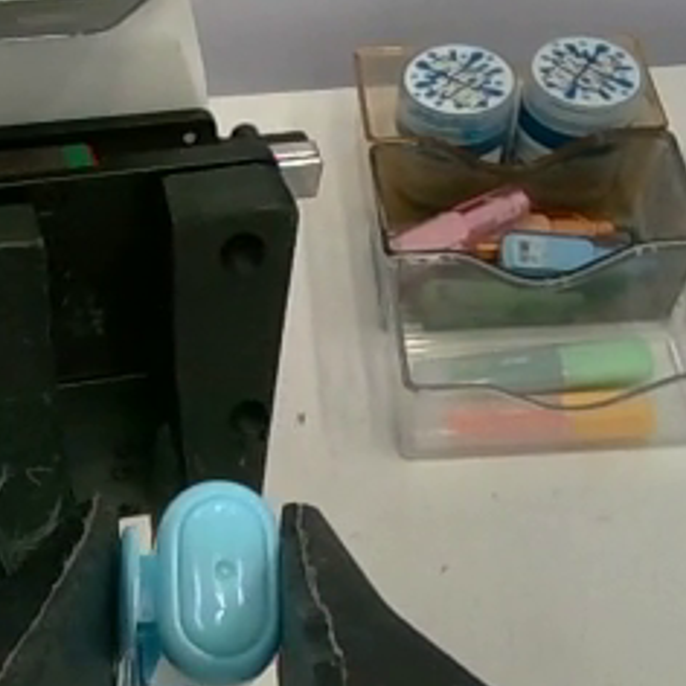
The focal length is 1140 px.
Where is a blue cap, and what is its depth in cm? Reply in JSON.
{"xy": [202, 588], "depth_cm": 12.6}
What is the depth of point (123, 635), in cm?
13.7
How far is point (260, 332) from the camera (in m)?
0.20
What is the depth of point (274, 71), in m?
0.77
